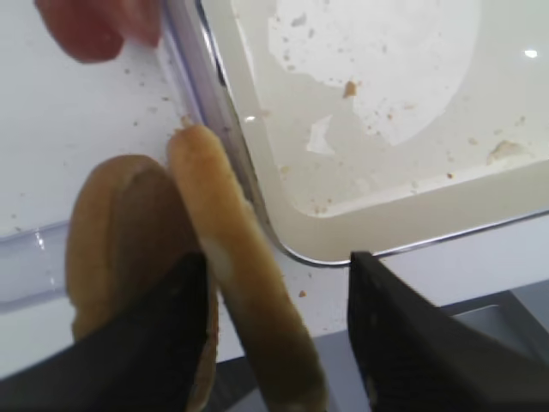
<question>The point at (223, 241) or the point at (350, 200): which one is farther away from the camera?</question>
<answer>The point at (350, 200).</answer>
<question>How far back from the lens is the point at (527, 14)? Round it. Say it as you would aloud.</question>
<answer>Sixteen centimetres.</answer>
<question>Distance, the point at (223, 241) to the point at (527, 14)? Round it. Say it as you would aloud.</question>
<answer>Fifteen centimetres.</answer>
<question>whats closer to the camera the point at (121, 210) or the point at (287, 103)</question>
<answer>The point at (121, 210).</answer>
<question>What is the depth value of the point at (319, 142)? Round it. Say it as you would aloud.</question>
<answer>Eighteen centimetres.</answer>
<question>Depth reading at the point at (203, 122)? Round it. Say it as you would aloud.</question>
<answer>Seventeen centimetres.</answer>
